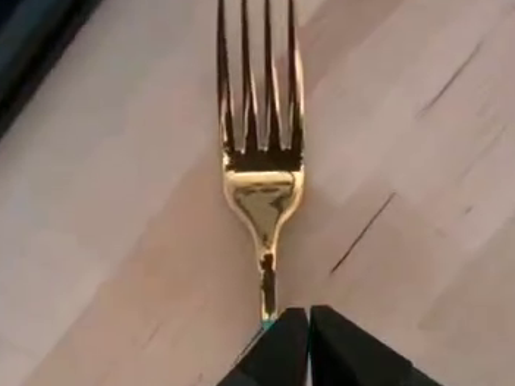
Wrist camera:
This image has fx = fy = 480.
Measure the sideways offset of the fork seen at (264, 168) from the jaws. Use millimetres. left: 11 millimetres
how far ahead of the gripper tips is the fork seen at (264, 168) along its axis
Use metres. 0.047 metres
